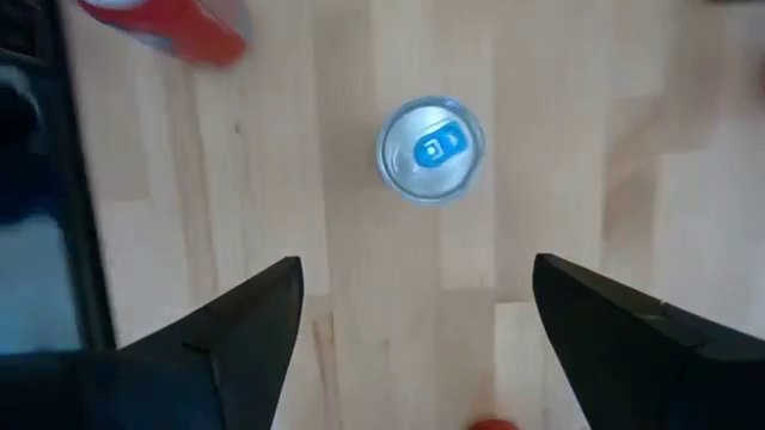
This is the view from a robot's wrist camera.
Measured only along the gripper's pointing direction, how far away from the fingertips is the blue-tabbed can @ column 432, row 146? 8.5 cm.
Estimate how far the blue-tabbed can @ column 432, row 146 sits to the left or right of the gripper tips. 1.3 cm to the right.
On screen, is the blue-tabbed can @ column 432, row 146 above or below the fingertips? Above.
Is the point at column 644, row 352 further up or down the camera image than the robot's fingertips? Down.
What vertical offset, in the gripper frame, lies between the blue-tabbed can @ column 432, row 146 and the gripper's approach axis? 2.2 cm up.
